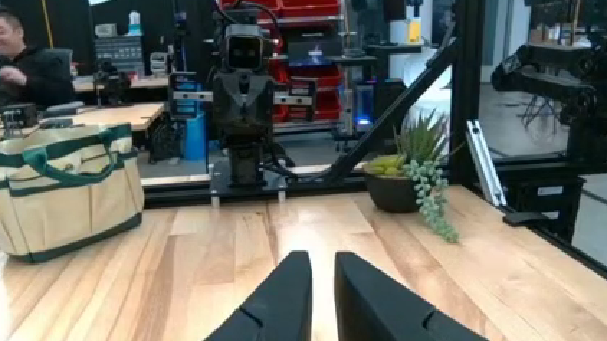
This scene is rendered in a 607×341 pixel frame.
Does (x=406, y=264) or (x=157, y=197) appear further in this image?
(x=157, y=197)

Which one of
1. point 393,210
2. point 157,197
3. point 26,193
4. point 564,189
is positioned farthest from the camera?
point 564,189

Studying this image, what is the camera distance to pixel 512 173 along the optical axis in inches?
31.83

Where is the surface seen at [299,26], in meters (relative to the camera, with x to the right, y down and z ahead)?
(-0.044, -1.426, 4.718)

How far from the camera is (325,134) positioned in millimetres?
4890

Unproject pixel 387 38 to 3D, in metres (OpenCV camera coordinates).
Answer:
(0.754, -1.192, 4.320)

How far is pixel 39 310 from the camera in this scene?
461 mm

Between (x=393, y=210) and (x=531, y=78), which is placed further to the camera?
(x=531, y=78)

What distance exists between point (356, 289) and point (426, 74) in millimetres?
718

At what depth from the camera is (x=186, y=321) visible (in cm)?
43.3

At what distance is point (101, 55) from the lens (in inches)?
185.84

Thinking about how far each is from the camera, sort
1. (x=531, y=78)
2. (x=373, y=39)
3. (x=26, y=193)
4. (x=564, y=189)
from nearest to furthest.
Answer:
(x=26, y=193), (x=564, y=189), (x=531, y=78), (x=373, y=39)

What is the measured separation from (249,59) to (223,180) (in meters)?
0.260

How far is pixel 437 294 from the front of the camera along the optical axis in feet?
1.545

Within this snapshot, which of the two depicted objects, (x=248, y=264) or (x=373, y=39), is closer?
(x=248, y=264)

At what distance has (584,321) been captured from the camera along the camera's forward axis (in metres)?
0.419

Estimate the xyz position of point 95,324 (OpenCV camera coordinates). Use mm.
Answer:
(-201, 149, 432)

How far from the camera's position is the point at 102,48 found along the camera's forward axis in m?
4.723

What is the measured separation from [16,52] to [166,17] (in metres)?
2.338

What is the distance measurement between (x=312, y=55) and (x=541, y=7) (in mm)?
2530

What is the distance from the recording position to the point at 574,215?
33.08 inches

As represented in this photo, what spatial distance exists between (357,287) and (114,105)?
2.825 meters
